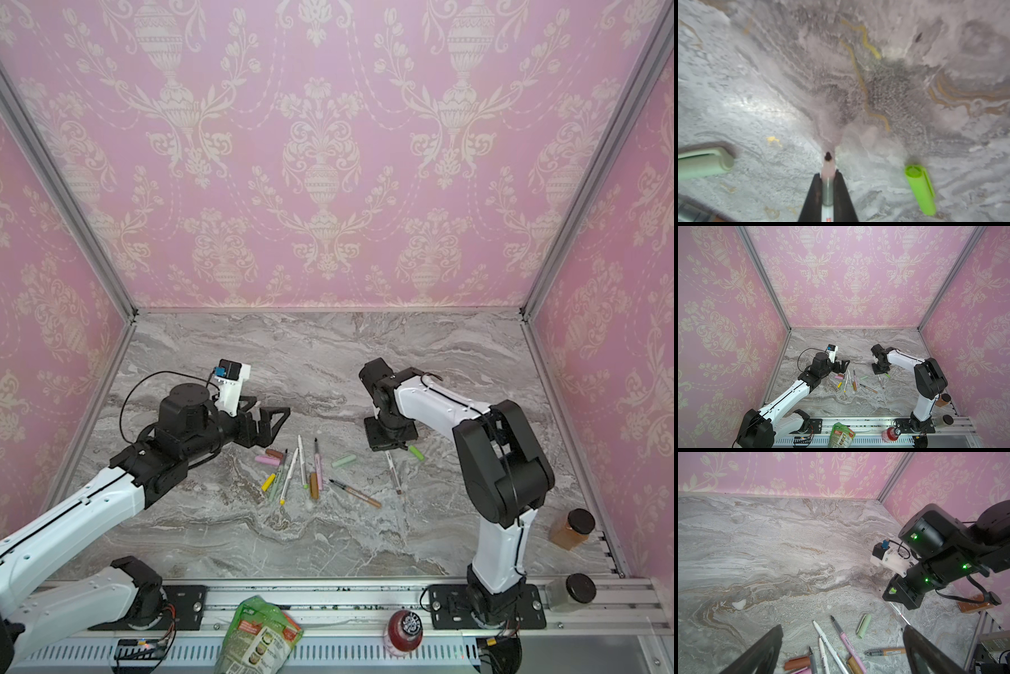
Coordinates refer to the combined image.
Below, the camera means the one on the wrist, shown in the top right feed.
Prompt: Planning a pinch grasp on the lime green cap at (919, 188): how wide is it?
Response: I'd estimate 0.015 m.

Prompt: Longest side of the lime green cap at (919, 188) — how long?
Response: Roughly 0.042 m at its longest.

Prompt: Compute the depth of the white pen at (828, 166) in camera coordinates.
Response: Depth: 0.084 m.

